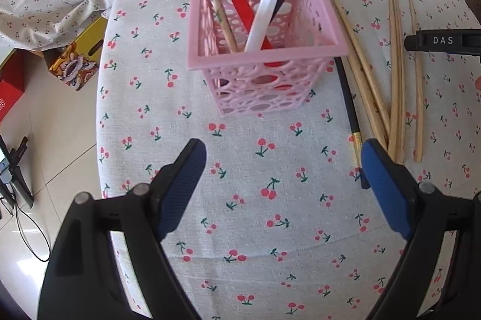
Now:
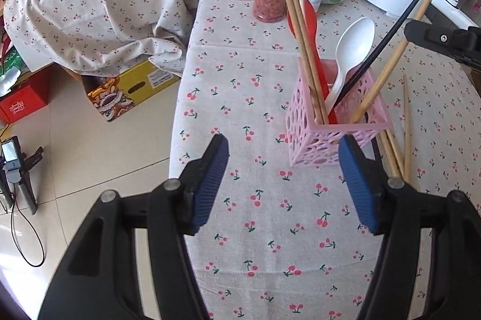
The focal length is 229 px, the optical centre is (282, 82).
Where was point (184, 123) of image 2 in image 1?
[104, 77]
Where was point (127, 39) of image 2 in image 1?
[76, 1]
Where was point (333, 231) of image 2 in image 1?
[285, 205]
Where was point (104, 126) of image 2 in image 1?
[74, 96]
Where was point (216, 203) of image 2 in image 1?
[138, 172]
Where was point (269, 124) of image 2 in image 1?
hidden
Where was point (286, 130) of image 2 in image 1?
hidden
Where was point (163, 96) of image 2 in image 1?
hidden
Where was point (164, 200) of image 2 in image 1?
on the gripper
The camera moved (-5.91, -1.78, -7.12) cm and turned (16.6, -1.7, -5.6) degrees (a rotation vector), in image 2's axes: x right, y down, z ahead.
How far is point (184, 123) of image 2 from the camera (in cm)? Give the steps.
In image 1: (104, 77)
Lens distortion: too large to triangulate
Estimated depth ~ 25.2 cm
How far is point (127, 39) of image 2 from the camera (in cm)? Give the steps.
In image 1: (76, 1)
Lens distortion: too large to triangulate
Estimated depth ~ 45.2 cm
